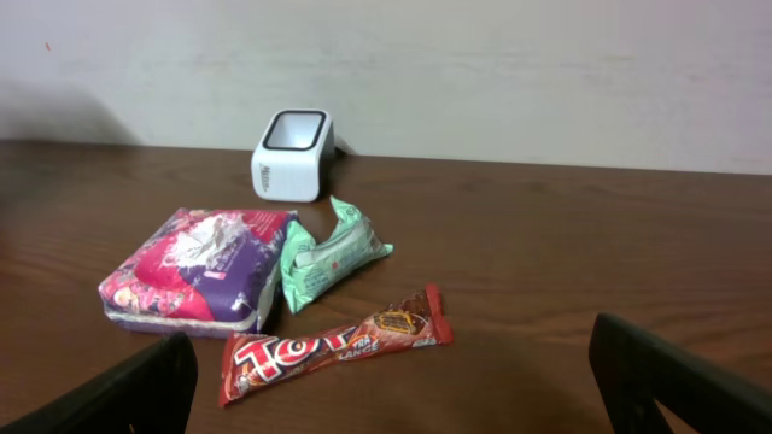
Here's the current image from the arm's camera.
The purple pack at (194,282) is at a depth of 11 in.
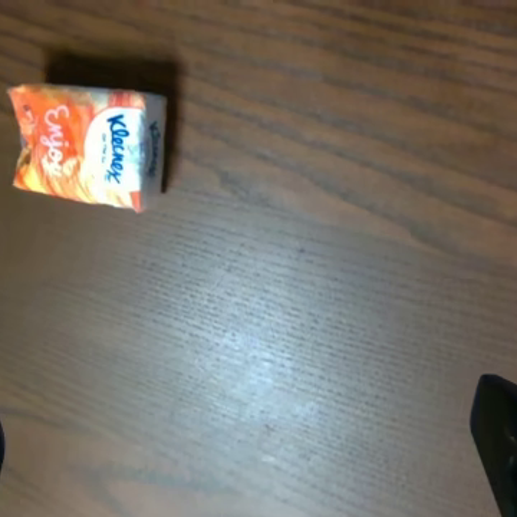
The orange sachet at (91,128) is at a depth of 8 in.
